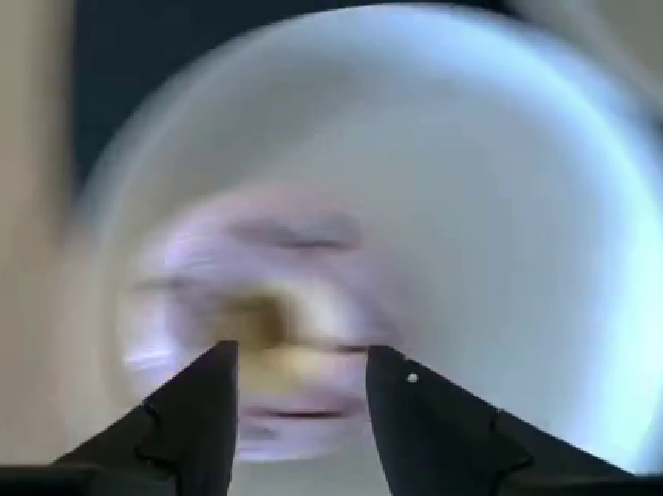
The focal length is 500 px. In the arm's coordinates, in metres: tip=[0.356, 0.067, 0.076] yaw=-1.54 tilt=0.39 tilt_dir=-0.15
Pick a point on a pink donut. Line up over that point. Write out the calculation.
Pink donut: at (232, 255)
Going straight down, the gripper lands at: (288, 348)
Offset right in the image ≈ -0.018 m
Offset up in the image ≈ 0.030 m
Image right, in the arm's axes = (cos(yaw), sin(yaw)) = (cos(-1.54), sin(-1.54)) = (0.031, -1.000)
Image up, in the arm's axes = (-sin(yaw), cos(yaw)) = (1.000, 0.031)
Move = offset right · image right + offset up · image up = -0.018 · (0.031, -1.000) + 0.030 · (1.000, 0.031) = (0.029, 0.019) m
Target = tip + move = (0.356, 0.067) + (0.029, 0.019) = (0.385, 0.086) m
Distance to move = √(0.029² + 0.019²) = 0.035 m
Lined up before moving (within 0.02 m)? 0.035 ≥ 0.02, so no
